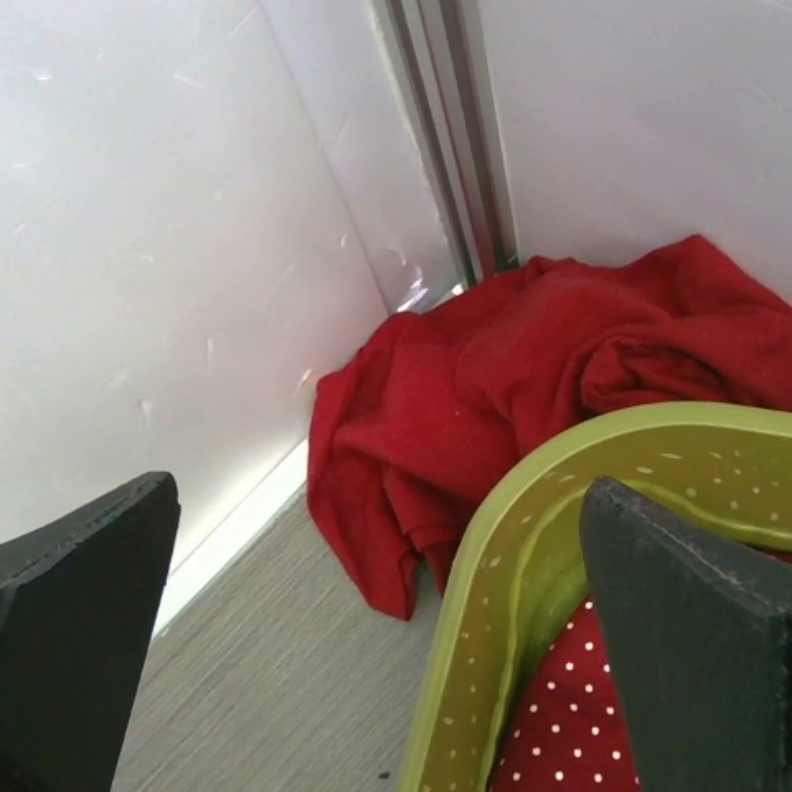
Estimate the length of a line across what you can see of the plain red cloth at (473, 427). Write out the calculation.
Actual size ≈ 25.2 cm
Edges: (310, 514), (753, 279)
Size in pixels = √((753 − 310)² + (514 − 279)²) = 501 px
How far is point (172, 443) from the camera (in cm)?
36.9
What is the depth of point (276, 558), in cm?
42.3
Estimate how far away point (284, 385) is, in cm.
41.0
